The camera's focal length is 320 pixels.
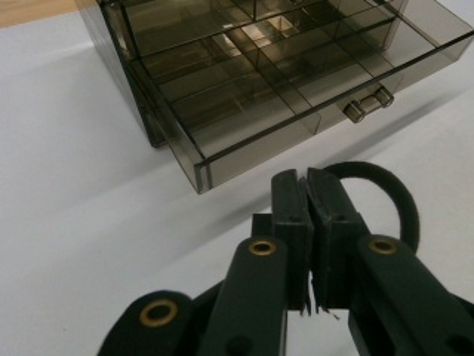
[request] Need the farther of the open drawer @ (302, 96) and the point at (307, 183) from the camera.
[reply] The open drawer @ (302, 96)
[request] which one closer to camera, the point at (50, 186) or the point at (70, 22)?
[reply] The point at (50, 186)
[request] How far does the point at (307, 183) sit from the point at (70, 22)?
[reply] 12.2 inches
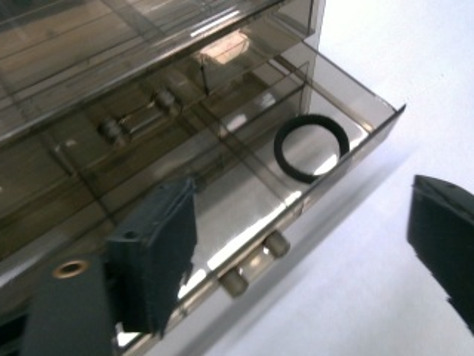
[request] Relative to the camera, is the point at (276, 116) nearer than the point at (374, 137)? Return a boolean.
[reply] False
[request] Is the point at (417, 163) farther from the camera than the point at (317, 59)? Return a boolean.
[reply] True
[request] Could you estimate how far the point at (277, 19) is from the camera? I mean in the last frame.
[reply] 6.2 inches
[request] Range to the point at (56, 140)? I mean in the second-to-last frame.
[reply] 9.4 inches
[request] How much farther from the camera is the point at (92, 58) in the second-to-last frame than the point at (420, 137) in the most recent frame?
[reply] 2.3 inches
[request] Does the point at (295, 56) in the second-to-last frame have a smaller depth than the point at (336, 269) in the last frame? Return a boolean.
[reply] False
